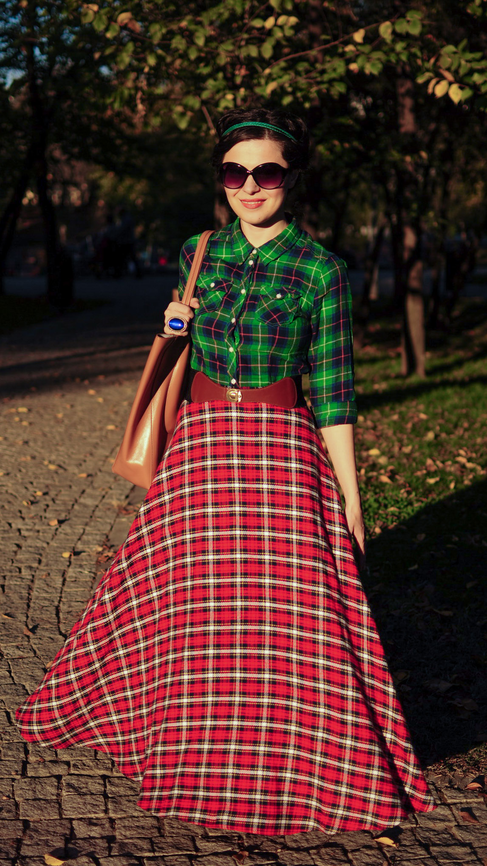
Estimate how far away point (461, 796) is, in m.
2.902
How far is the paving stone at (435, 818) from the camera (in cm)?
278.5
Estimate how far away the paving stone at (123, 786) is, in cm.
294.1
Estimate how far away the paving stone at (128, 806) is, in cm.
282.2
